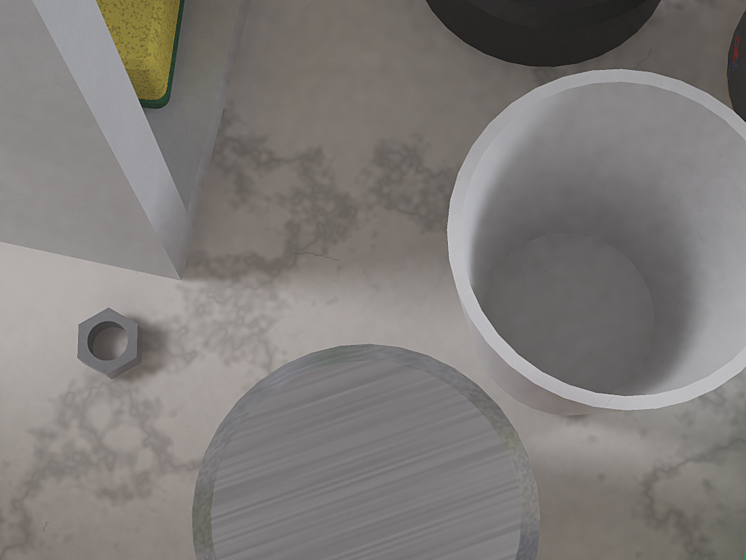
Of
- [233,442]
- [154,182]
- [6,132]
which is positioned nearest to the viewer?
[233,442]

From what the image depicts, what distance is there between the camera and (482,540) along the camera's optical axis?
270 mm

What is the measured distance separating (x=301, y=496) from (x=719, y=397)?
0.168 metres

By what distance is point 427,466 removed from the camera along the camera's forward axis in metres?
0.274

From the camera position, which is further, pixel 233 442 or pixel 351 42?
pixel 351 42

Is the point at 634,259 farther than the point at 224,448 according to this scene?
Yes

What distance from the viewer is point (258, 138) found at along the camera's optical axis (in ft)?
1.366

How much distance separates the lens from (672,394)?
30.8 centimetres

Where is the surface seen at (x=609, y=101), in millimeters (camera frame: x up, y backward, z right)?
(41, -333, 54)

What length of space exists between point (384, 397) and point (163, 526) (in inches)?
5.35

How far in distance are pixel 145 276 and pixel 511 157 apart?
4.71 inches

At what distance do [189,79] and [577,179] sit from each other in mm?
112

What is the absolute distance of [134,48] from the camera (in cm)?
37.2

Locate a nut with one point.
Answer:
(103, 323)

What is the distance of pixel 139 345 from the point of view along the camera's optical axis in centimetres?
39.8

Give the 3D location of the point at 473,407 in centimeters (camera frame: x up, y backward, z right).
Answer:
(-2.4, -27.6, 1.9)

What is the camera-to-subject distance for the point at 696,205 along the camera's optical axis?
0.356m

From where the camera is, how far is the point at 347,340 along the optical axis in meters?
0.403
